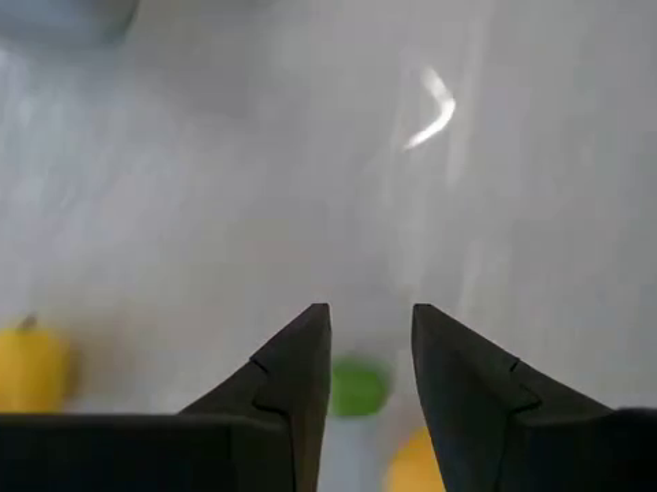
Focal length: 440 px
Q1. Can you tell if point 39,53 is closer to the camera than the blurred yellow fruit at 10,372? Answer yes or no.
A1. No

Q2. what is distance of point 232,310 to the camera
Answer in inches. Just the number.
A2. 9.5

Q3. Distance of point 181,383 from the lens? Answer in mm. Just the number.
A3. 242

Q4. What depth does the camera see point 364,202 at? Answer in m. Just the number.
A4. 0.237

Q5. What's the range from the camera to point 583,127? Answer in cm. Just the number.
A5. 22.9

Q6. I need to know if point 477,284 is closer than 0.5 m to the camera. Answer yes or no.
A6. Yes

